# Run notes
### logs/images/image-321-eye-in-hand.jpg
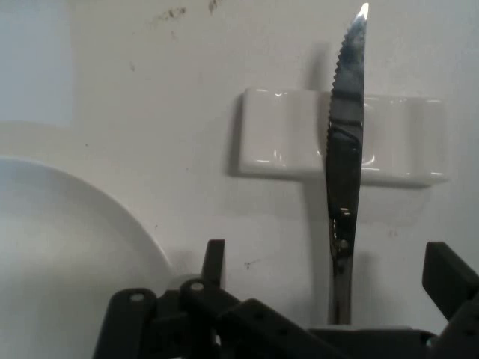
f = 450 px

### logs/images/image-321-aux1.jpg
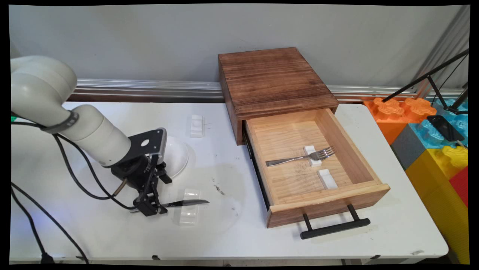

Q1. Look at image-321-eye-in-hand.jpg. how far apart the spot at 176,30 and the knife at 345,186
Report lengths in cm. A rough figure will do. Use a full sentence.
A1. A straight line from the spot at 176,30 to the knife at 345,186 would be 12 cm long.

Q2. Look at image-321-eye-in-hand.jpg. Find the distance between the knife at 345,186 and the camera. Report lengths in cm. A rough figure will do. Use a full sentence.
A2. The knife at 345,186 has a depth from the camera of 22 cm.

